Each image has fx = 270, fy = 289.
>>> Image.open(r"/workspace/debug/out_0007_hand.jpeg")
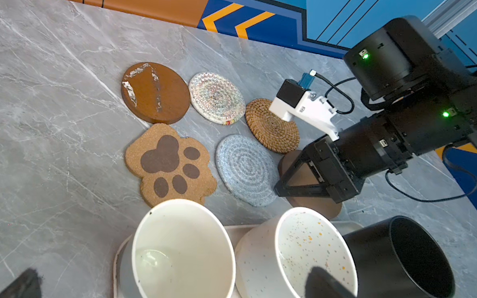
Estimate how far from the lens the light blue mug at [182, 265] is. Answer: Approx. 28.0 cm
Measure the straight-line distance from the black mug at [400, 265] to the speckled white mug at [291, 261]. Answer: Approx. 10.5 cm
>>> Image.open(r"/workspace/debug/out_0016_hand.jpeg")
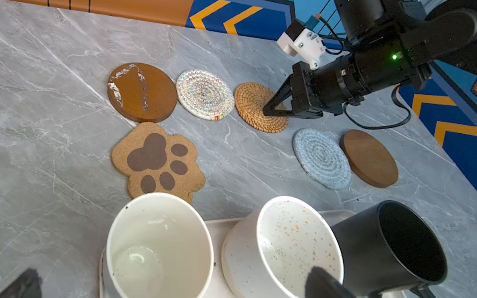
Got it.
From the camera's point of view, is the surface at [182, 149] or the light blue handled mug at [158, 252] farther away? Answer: The surface at [182, 149]
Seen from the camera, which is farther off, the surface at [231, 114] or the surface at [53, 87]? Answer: The surface at [231, 114]
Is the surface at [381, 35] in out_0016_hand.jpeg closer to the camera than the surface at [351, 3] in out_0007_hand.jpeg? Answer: Yes
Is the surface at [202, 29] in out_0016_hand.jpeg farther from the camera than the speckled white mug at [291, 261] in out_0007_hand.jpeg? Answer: Yes
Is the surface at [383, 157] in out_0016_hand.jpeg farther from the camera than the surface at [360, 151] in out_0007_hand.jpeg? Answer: Yes
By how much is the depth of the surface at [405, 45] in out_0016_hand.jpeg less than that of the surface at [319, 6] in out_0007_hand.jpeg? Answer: 31.0 cm
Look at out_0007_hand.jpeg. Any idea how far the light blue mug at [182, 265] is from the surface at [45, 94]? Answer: Approx. 26.4 cm
